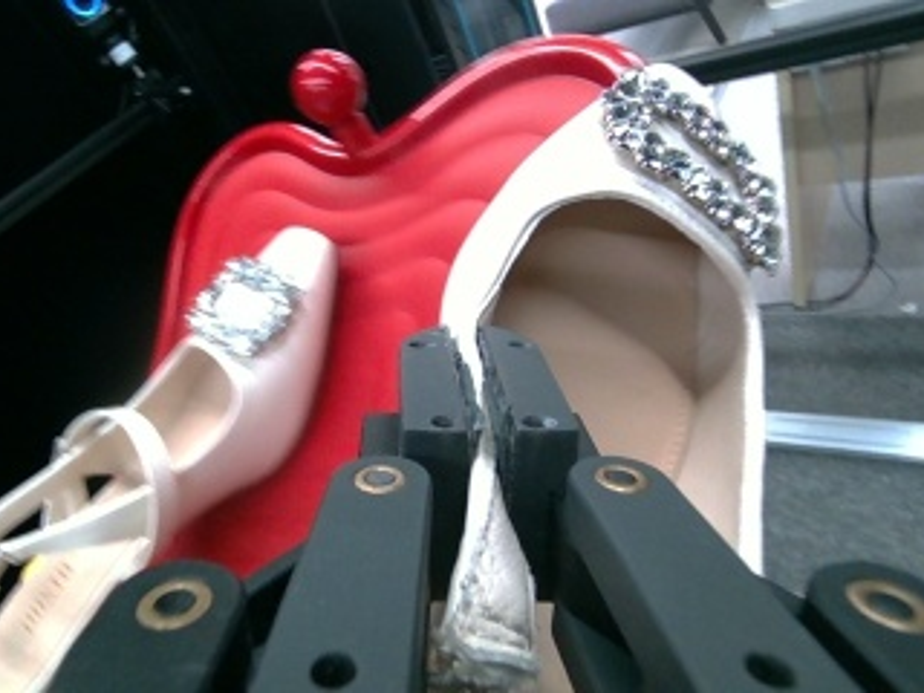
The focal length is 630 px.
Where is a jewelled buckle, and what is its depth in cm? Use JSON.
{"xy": [241, 313], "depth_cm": 26.4}
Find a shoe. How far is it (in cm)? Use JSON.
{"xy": [232, 385], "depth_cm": 25.2}
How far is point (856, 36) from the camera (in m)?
0.775
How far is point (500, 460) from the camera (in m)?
0.088
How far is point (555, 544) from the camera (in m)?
0.083
